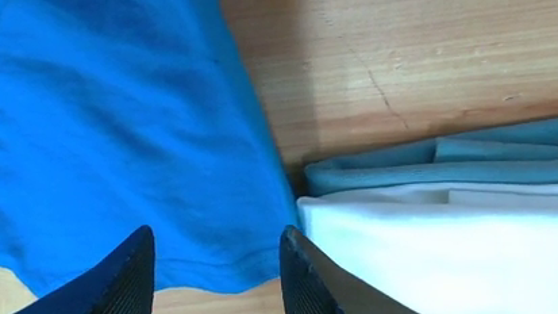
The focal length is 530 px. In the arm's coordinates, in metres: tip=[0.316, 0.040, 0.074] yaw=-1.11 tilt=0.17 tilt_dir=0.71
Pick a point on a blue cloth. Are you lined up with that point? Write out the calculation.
Blue cloth: pixel (24, 90)
Spot straight below the gripper: (224, 125)
Gap right in the picture ≈ -0.070 m
Gap up in the picture ≈ 0.014 m
Picture right, in the arm's axes = (cos(yaw), sin(yaw)) = (cos(-1.11), sin(-1.11)) = (0.445, -0.896)
Picture up, in the arm's axes = (-sin(yaw), cos(yaw)) = (0.896, 0.445)
Move = gap right · picture right + gap up · picture up = -0.070 · (0.445, -0.896) + 0.014 · (0.896, 0.445) = (-0.019, 0.069) m
New position = tip + move = (0.316, 0.040) + (-0.019, 0.069) = (0.297, 0.109) m
Distance to move = √((-0.019)² + 0.069²) = 0.072 m
Lined up (within 0.02 m)? 0.072 ≥ 0.02, so no
